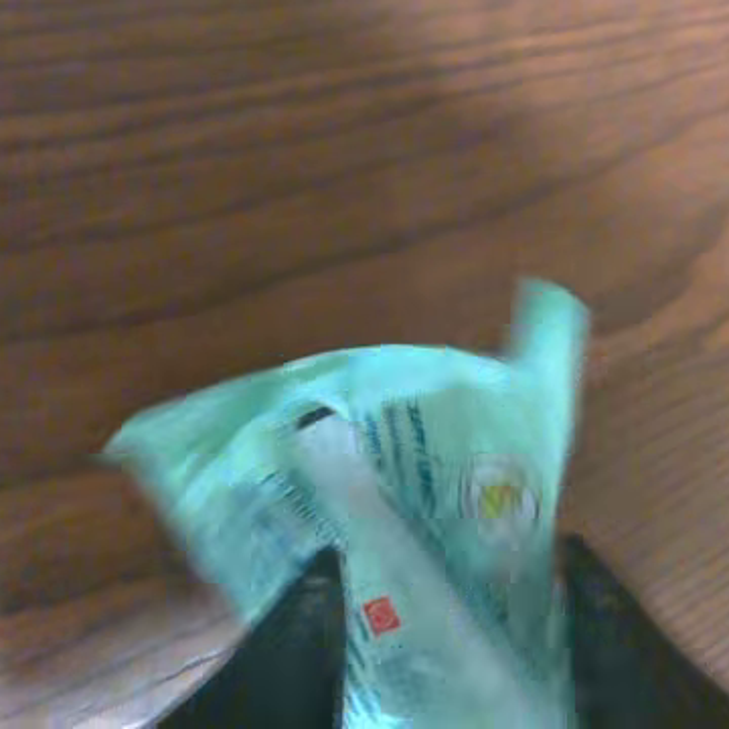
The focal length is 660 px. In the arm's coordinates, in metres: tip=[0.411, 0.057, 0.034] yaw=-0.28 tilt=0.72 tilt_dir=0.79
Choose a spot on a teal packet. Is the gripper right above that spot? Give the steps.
Teal packet: at (379, 452)
Spot straight below the gripper: (369, 573)
Gap right in the image ~ 0.002 m
Gap up in the image ~ 0.023 m
Image right, in the arm's axes = (cos(yaw), sin(yaw)) = (cos(-0.28), sin(-0.28)) = (0.961, -0.276)
Image up, in the arm's axes = (-sin(yaw), cos(yaw)) = (0.276, 0.961)
Move = gap right * image right + gap up * image up = 0.002 * (0.961, -0.276) + 0.023 * (0.276, 0.961) = (0.008, 0.022) m
Target = tip + move = (0.411, 0.057) + (0.008, 0.022) = (0.419, 0.079) m
Length of the move = sqrt(0.008**2 + 0.022**2) = 0.023 m
Lined up (within 0.02 m)? 0.023 >= 0.02, so no
